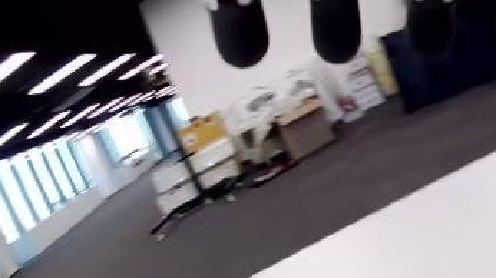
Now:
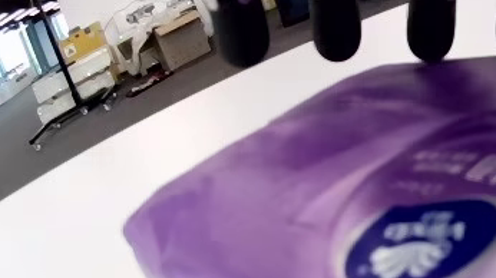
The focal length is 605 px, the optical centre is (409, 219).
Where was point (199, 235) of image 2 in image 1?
out of view
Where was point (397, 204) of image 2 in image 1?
out of view
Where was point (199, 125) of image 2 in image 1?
out of view
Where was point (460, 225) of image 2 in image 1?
out of view
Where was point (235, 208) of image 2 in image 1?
out of view
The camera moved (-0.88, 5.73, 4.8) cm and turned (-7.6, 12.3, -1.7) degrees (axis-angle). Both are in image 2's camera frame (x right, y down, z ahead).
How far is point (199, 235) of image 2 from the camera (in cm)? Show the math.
In image 1: out of view, so can't triangulate
Estimated depth ≈ 11.1 cm
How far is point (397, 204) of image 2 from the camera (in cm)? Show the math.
In image 1: out of view, so can't triangulate
Estimated depth ≈ 8.9 cm
